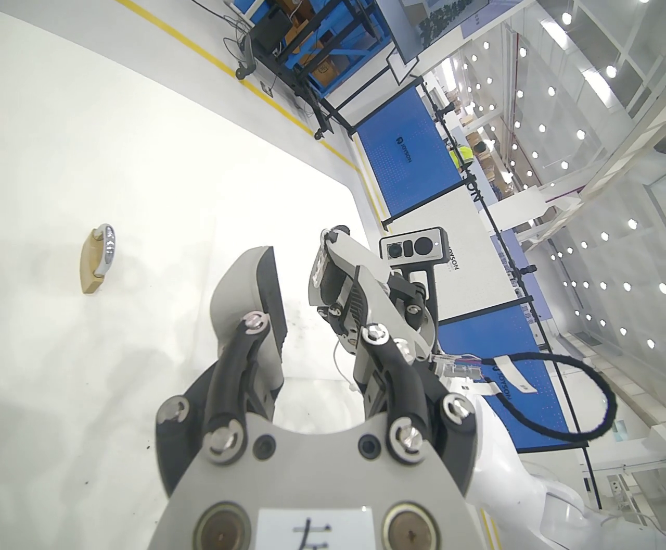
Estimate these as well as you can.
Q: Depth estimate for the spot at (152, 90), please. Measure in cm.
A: 30.6 cm
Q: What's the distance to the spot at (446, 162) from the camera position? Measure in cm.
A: 289.5 cm
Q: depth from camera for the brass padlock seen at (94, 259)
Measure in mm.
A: 183 mm
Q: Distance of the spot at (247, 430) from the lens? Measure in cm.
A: 6.3 cm
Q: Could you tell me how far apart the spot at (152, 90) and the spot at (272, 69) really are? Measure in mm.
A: 2357 mm
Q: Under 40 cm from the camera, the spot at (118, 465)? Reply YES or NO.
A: YES
